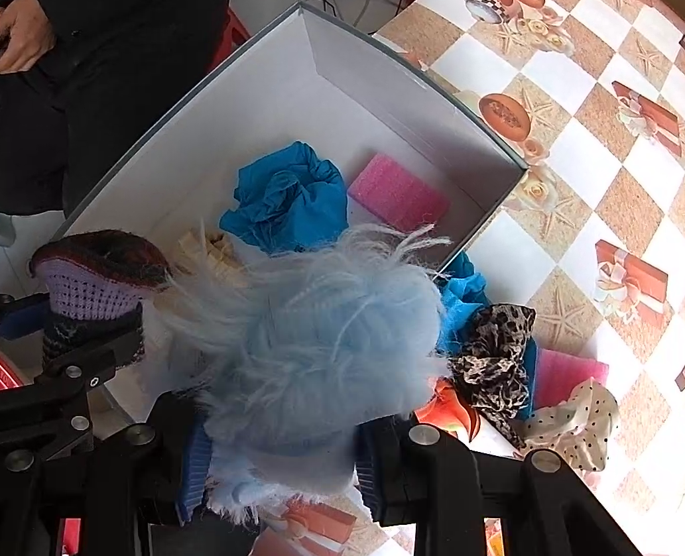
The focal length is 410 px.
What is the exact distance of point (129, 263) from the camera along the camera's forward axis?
16.3cm

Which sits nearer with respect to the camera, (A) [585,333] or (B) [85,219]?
(B) [85,219]

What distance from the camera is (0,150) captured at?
49.9 centimetres

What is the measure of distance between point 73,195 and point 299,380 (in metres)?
0.505

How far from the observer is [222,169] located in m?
0.341

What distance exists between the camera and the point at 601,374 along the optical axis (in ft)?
0.890

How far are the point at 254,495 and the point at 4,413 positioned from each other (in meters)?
0.094

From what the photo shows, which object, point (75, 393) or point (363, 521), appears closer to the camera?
point (75, 393)

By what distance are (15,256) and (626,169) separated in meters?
1.444

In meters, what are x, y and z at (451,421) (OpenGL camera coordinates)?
(0.071, -0.090, -0.241)

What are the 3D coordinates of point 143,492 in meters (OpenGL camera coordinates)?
(-0.036, -0.041, -0.063)

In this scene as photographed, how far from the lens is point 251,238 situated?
308mm

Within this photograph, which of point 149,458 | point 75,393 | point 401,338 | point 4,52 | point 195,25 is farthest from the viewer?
point 195,25

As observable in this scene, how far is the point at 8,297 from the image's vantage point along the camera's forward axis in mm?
153

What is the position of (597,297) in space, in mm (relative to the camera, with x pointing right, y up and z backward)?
(220, -20, -302)

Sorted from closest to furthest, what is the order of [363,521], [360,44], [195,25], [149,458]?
[149,458], [360,44], [363,521], [195,25]

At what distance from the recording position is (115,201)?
268 mm

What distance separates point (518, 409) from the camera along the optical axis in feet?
0.798

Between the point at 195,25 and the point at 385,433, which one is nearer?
the point at 385,433

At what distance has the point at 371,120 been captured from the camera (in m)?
0.335

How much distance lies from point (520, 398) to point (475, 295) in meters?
0.077

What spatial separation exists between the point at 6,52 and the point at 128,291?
0.453 m

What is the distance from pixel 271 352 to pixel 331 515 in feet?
0.877
